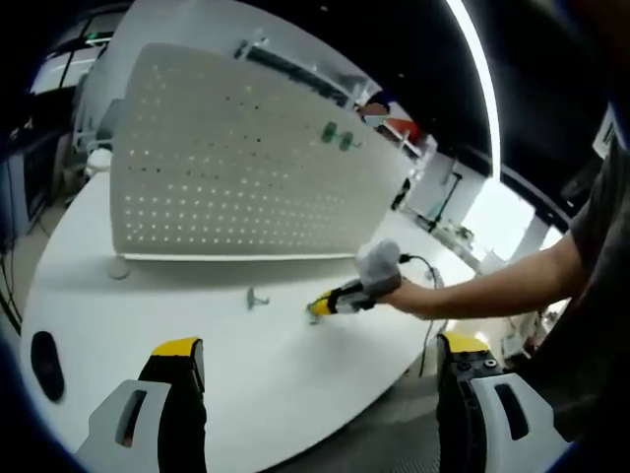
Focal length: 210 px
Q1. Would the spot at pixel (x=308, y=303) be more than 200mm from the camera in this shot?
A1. yes

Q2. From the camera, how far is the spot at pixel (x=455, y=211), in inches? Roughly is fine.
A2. around 180in

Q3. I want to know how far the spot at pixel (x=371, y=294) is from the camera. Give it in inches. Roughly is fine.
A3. around 13in

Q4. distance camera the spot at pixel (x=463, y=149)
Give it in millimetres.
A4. around 3993mm

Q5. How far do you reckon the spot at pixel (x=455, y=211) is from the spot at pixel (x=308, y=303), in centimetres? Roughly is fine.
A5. around 555cm

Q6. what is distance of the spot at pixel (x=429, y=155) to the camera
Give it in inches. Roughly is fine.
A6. around 175in

